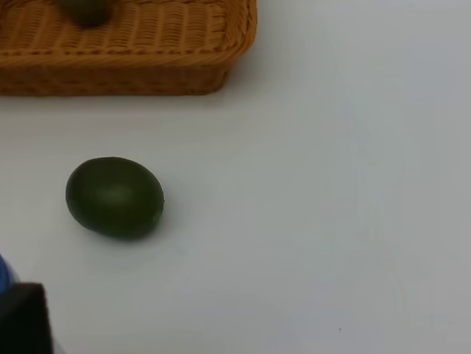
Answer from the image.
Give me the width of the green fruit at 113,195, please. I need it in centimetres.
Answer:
~7.1 cm
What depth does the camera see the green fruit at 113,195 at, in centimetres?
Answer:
~42.7 cm
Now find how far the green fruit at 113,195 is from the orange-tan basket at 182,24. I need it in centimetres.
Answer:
~28.1 cm
